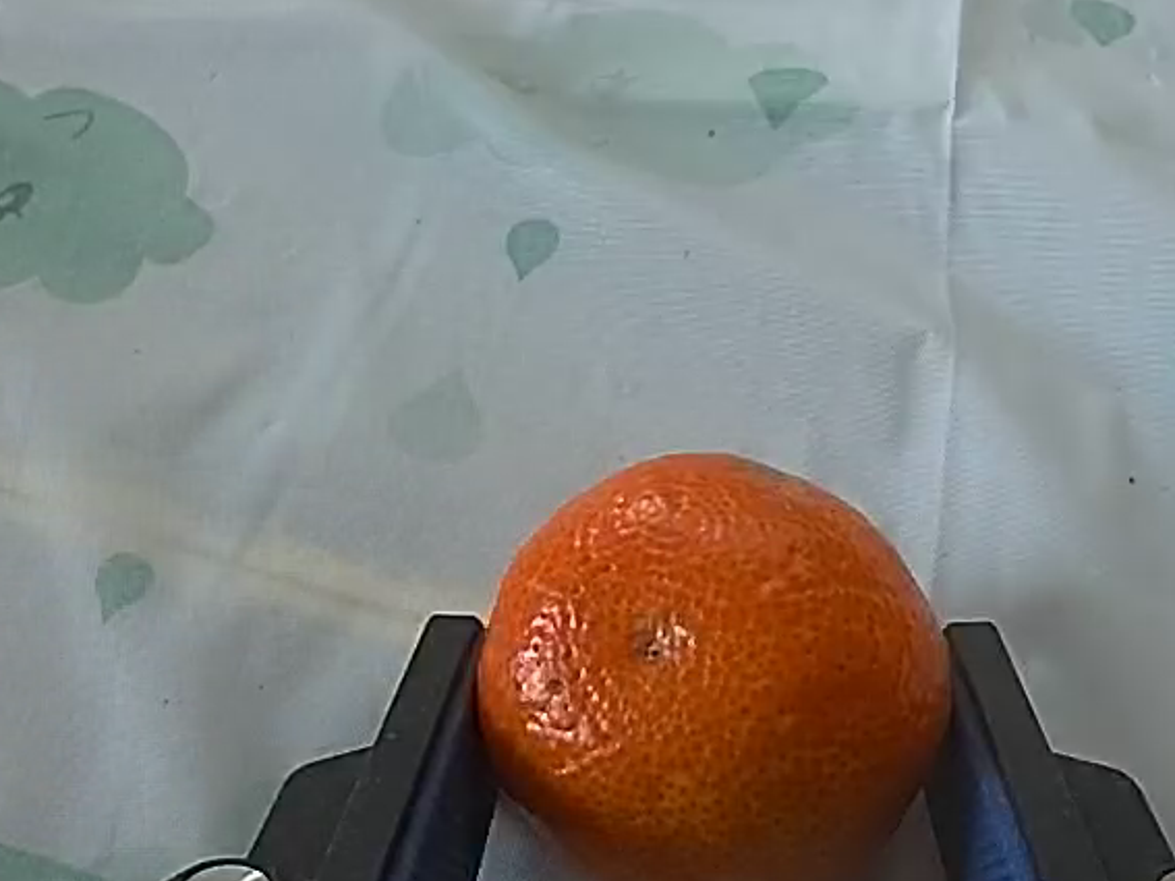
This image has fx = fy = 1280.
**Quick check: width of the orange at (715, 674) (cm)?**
3.9 centimetres

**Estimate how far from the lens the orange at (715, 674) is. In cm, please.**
9.6 centimetres

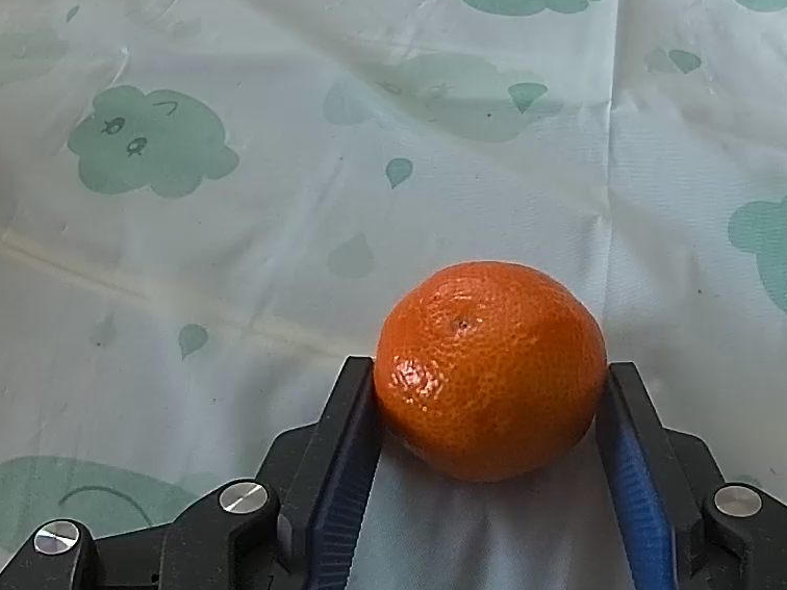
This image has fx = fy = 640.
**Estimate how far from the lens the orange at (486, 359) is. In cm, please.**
9.9 centimetres

